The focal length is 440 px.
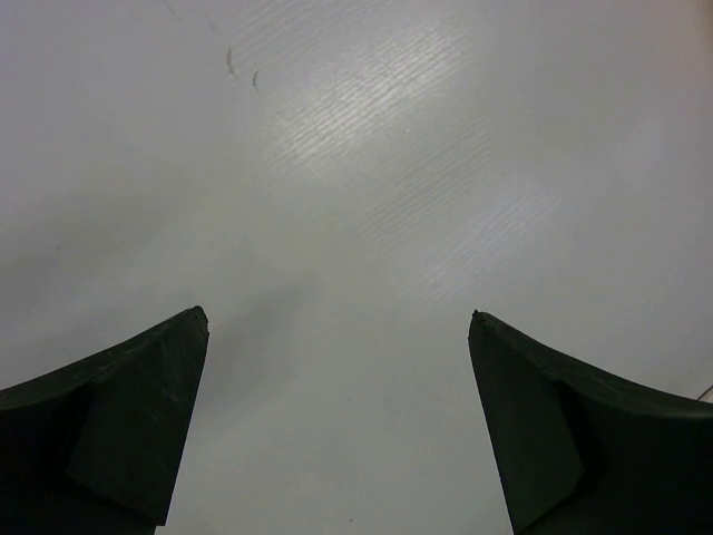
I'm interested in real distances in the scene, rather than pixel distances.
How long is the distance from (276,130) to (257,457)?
0.219m

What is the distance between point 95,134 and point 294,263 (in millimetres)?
132

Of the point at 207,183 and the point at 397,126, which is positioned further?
the point at 397,126

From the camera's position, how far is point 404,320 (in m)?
0.317

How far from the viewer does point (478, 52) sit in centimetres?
29.6

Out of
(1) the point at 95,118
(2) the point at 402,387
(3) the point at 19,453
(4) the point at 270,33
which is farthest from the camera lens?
(2) the point at 402,387

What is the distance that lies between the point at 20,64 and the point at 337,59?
16.7 centimetres

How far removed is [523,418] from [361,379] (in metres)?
0.221

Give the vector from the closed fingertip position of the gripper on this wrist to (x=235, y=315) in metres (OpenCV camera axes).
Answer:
(-0.073, 0.012, 0.130)

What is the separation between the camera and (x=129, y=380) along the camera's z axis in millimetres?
95

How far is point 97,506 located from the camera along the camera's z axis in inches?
3.33

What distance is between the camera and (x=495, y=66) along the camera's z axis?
0.989 feet

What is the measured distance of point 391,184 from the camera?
295 millimetres

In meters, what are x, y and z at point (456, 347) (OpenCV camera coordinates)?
(0.073, 0.061, 0.334)

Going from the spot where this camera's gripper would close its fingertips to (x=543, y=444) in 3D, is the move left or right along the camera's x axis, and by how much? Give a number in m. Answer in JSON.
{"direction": "right", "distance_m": 0.045}

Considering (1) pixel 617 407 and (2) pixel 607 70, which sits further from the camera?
(2) pixel 607 70

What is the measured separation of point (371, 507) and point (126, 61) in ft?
1.131

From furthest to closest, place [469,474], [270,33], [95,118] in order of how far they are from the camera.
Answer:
1. [469,474]
2. [270,33]
3. [95,118]

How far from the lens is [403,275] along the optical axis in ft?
1.017

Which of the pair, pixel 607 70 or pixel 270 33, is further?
pixel 607 70

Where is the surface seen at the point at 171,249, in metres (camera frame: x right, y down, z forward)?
(-0.113, -0.011, 0.260)

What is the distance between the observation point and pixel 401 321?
316 millimetres

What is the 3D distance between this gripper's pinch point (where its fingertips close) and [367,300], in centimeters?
15.6

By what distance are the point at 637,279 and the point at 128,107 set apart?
40.7 cm

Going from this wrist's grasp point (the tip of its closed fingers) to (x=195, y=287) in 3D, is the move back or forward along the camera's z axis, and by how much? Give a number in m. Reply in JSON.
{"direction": "forward", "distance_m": 0.119}

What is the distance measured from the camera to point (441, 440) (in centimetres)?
34.7

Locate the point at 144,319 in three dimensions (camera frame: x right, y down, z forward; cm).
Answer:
(-13.1, 3.1, 26.3)
